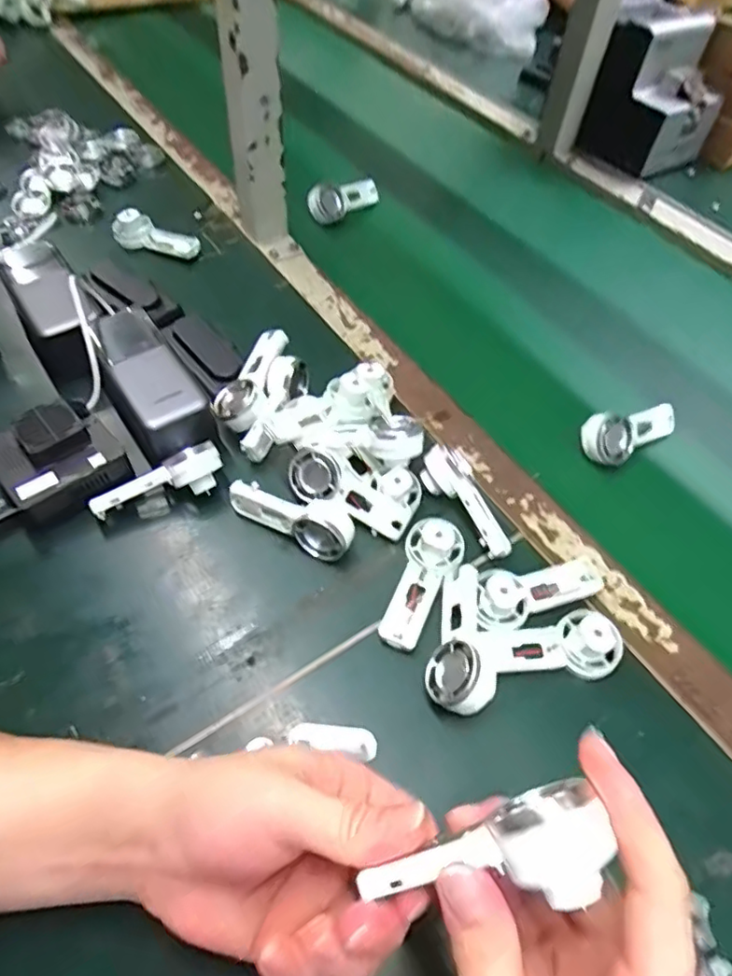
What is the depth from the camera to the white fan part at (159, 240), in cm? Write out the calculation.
Edge pixels: (113, 220), (196, 259)
Real size across the line of sight: about 9.4 cm
Size in the image = sqrt((196 - 113)^2 + (259 - 220)^2) = 92 px
Focal length: about 600 px
Depth = focal length * real size / size in the image = 600 * 9.4 / 92 = 61.3 cm
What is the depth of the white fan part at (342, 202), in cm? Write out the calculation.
Edge pixels: (307, 206), (379, 198)
Real size across the line of sight: about 8.4 cm
Size in the image = sqrt((379 - 307)^2 + (206 - 198)^2) = 72 px
Depth = focal length * real size / size in the image = 600 * 8.4 / 72 = 70.0 cm
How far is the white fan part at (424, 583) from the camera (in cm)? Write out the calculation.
Edge pixels: (449, 521), (387, 644)
Real size across the line of sight: about 9.2 cm
Size in the image = sqrt((449 - 387)^2 + (644 - 521)^2) = 138 px
Depth = focal length * real size / size in the image = 600 * 9.2 / 138 = 40.0 cm
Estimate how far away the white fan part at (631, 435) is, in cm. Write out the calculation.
Edge pixels: (579, 439), (675, 424)
Real size across the line of sight: about 8.0 cm
Size in the image = sqrt((675 - 579)^2 + (439 - 424)^2) = 97 px
Depth = focal length * real size / size in the image = 600 * 8.0 / 97 = 49.5 cm
